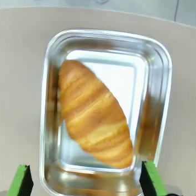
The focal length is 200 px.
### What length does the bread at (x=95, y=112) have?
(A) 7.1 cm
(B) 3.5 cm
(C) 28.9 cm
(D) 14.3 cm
(D)

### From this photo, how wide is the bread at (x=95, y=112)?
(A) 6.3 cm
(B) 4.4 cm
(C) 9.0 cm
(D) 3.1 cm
(A)

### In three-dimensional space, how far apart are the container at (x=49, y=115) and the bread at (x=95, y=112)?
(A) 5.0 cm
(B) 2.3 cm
(A)

